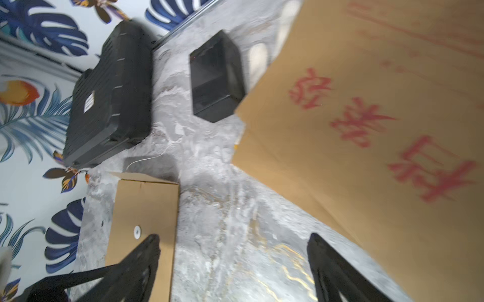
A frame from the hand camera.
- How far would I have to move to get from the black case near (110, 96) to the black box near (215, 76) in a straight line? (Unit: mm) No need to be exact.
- Around 273 mm.
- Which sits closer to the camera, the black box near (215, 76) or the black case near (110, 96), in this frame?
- The black box.
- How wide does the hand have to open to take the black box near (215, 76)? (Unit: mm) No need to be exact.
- Around 80 mm.
